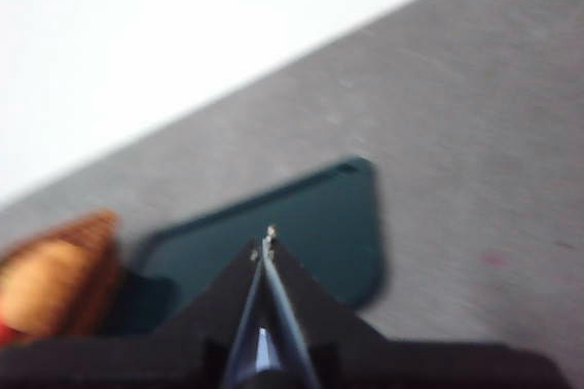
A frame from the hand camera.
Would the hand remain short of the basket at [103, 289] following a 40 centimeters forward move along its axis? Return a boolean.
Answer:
False
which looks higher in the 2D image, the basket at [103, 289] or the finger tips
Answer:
The finger tips
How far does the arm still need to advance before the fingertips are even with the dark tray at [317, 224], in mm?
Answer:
213 millimeters
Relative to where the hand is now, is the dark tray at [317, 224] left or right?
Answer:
Right
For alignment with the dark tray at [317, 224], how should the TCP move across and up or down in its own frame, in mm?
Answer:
Right: 44 millimeters, down: 111 millimeters
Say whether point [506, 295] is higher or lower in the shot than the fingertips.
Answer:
Lower
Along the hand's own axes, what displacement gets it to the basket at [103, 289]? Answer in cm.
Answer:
Left: 14.2 centimeters, down: 18.6 centimeters, forward: 23.1 centimeters
